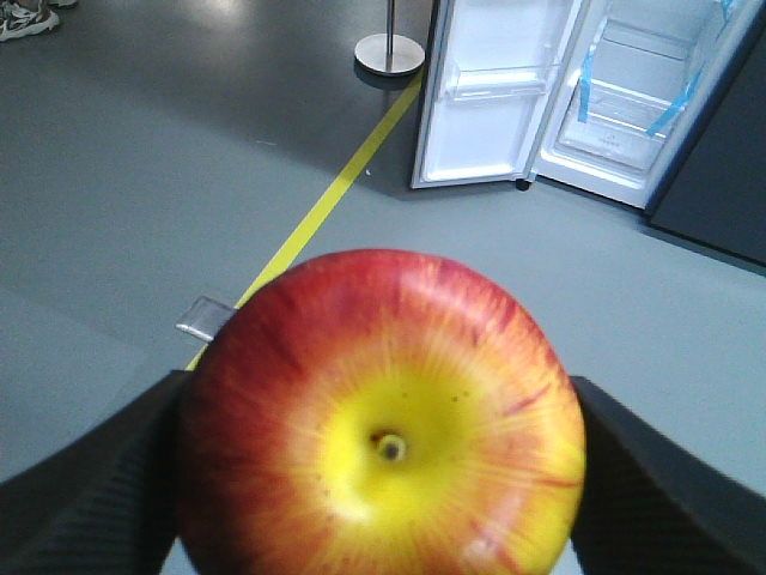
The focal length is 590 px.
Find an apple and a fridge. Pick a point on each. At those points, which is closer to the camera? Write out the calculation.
Apple: at (381, 419), depth ≈ 9.9 cm
Fridge: at (583, 95), depth ≈ 170.9 cm
Compare the depths: 9.9 < 170.9
Closer to the camera: apple
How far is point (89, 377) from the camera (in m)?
1.392
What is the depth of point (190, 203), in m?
1.781
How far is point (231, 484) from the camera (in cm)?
9.3
